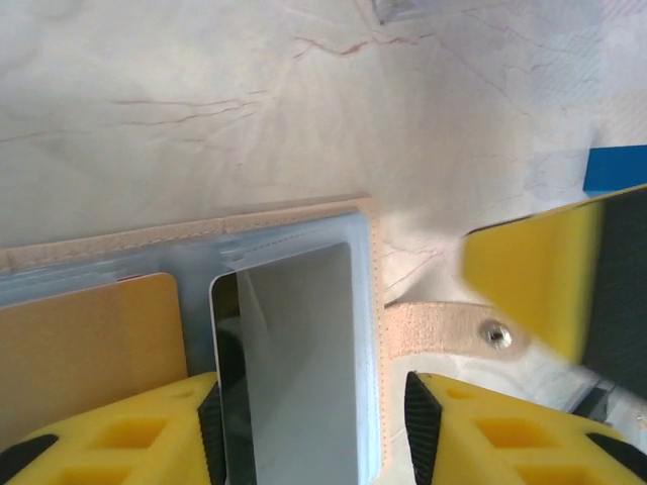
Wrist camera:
Which way does the thin grey rectangular plastic card at (x=298, y=343) slide in the picture if it's pulled toward the yellow card at (x=91, y=343), right or left?

left

If a function returns true when its first argument is nearer the camera, does `check(the yellow card at (x=91, y=343), the thin grey rectangular plastic card at (x=298, y=343))` return true?

yes

Which side of the yellow card at (x=91, y=343) would I tap, right or left as seen in the image, to move it closer to the thin grey rectangular plastic card at (x=298, y=343)?

left

